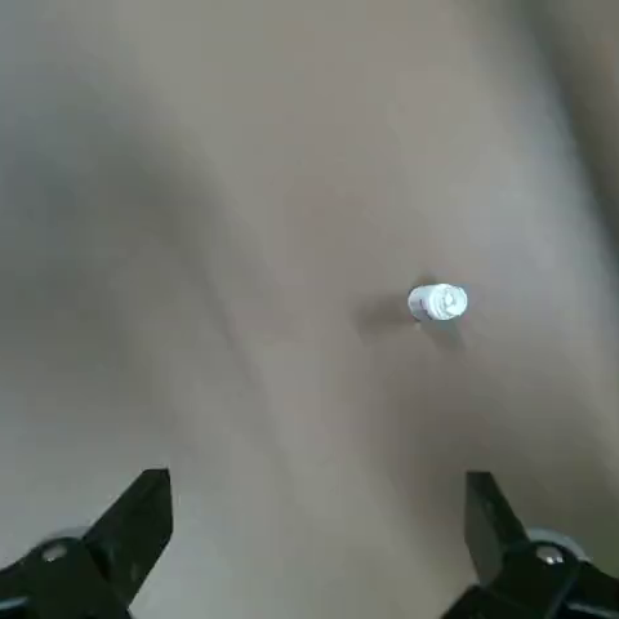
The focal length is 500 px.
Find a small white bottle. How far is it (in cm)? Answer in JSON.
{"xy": [441, 302], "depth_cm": 44.9}
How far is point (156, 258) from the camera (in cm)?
39.4
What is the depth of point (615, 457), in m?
0.620
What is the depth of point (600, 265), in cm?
61.5
